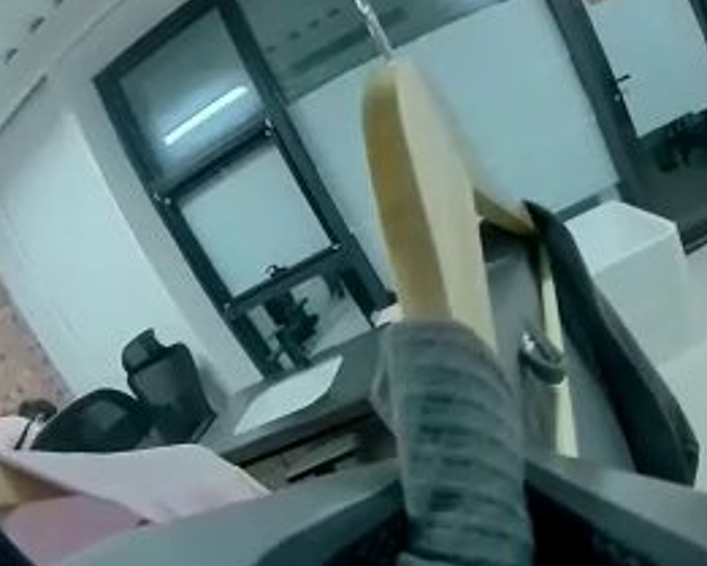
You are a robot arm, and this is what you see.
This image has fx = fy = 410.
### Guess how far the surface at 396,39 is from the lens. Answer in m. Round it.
That's 2.00 metres.

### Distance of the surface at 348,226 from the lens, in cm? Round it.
It's about 237 centimetres away.

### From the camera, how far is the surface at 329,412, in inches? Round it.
47 inches, roughly.

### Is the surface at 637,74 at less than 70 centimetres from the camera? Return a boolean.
False

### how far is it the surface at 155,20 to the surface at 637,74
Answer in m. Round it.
Looks like 2.74 metres.

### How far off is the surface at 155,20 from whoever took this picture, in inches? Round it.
Depth: 82 inches.

